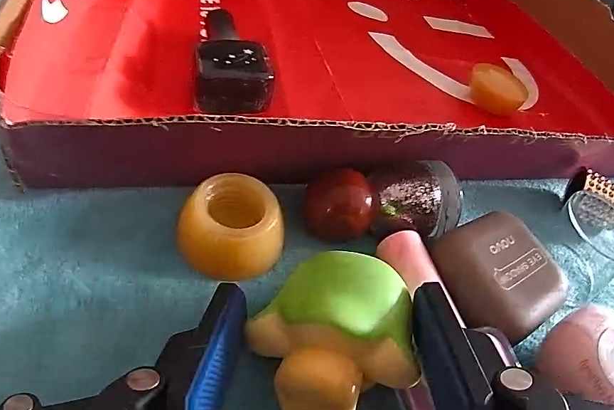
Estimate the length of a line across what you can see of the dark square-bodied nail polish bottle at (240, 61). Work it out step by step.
Real size ~ 3.3 cm
Edge pixels: (195, 61), (269, 62)
Size in pixels = sqrt((269 - 195)**2 + (62 - 61)**2) = 74 px
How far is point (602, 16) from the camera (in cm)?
26.5
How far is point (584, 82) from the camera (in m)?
0.287
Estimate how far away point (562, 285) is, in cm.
14.7
